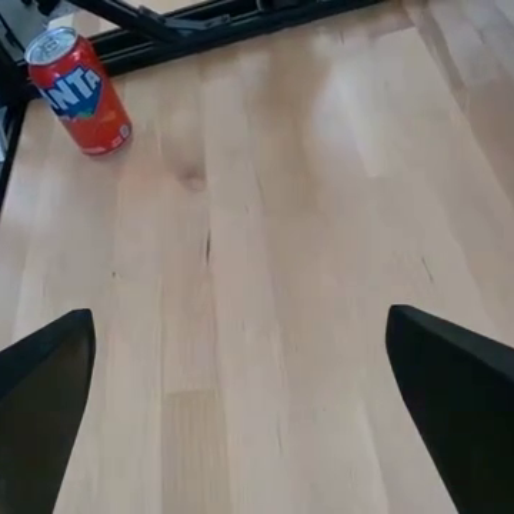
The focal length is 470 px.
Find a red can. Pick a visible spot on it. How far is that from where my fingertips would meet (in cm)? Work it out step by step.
Where the fingertips would meet: at (241, 335), depth ~ 10.9 cm
Red can: at (69, 73), depth ~ 41.9 cm
Forward = object depth - fingertip depth = 41.9 - 10.9 = 31.0 cm
Right of the fingertips ~ -12.5 cm
Down from the fingertips ~ -18.4 cm
Straight-line distance = sqrt(forward**2 + right**2 + down**2) = sqrt(31.0**2 + (-12.5)**2 + (-18.4)**2) = 38.2 cm
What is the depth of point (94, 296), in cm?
41.1
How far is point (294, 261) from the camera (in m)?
0.374
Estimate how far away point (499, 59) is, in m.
0.431
